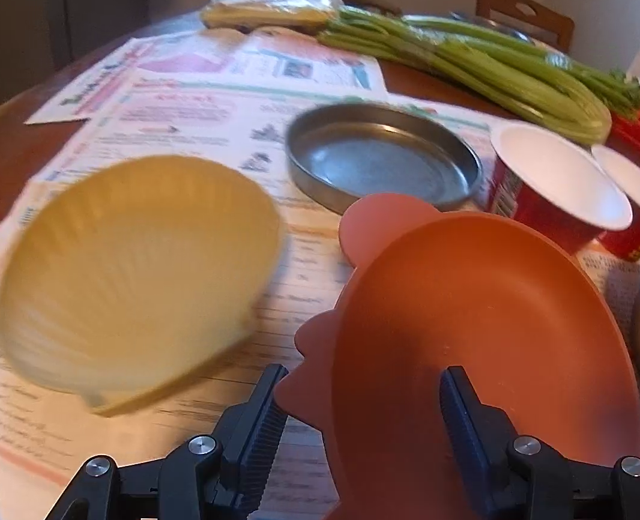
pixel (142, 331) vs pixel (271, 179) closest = Pixel (142, 331).
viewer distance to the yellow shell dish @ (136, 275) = 170mm.
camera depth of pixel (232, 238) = 183mm.
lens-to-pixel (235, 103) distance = 300mm.
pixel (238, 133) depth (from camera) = 268mm.
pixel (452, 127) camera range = 310mm.
